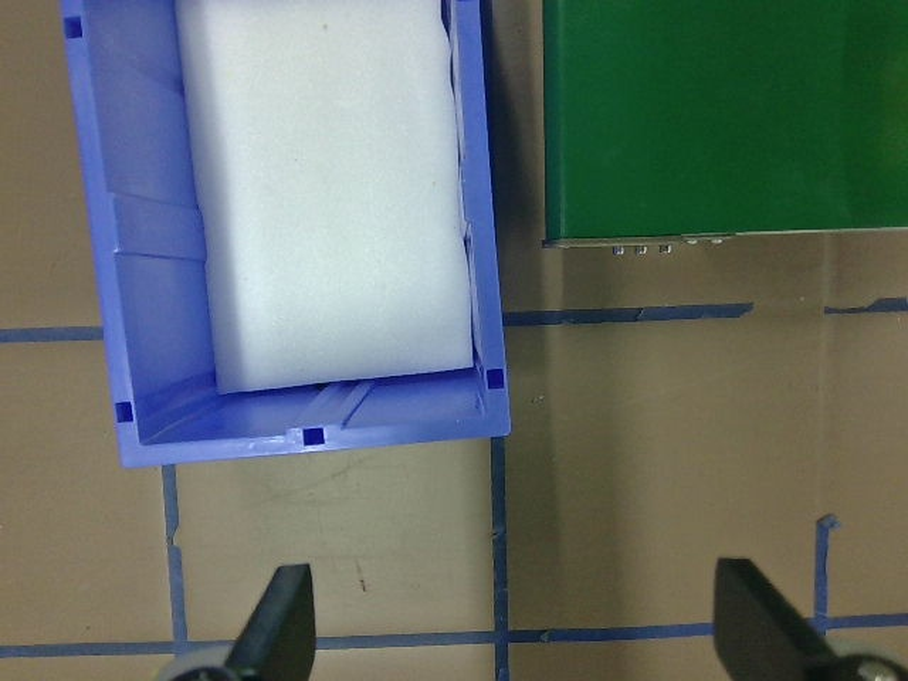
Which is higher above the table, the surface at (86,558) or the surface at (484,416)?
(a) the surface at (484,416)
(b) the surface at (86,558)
a
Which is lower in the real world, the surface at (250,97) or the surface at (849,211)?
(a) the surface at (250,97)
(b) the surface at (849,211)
a
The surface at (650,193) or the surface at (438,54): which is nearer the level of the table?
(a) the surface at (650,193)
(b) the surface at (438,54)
b
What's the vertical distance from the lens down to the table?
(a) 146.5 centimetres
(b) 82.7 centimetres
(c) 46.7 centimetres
c
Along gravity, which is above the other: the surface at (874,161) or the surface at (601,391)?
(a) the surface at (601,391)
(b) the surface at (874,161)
b
